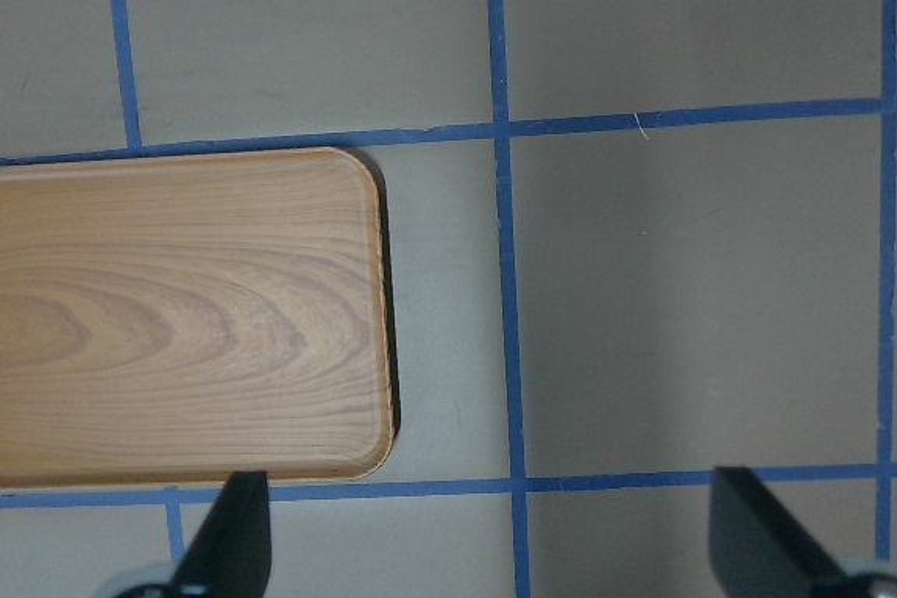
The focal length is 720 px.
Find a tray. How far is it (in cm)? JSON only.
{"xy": [159, 311], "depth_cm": 49.5}
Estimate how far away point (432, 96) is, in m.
0.470
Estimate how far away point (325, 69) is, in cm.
47.2
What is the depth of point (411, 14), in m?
0.465
